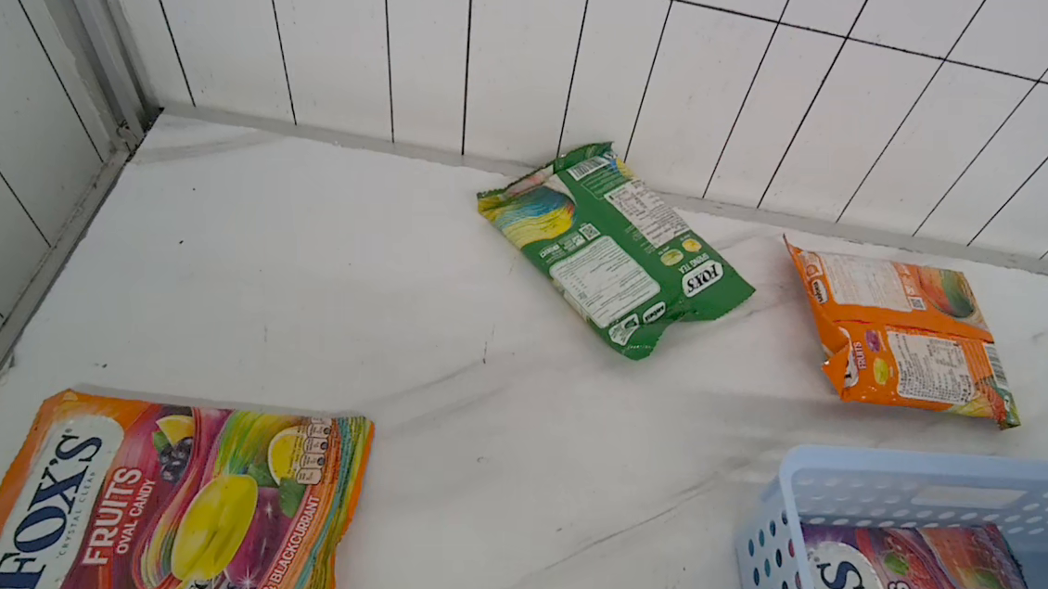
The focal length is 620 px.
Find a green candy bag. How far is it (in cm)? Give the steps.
Location: (634, 269)
Endpoints: (536, 170), (684, 320)
Apparent size = √((684 − 536)² + (320 − 170)²) = 211 px
Real size ≈ 16.0 cm
Distance = focal length × real size ÷ apparent size = 620 × 16.0 ÷ 211 = 47.0 cm
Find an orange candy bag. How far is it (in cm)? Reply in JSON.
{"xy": [900, 319], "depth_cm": 46.2}
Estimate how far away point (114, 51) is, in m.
0.441
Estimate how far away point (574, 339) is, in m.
0.427
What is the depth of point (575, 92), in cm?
47.1
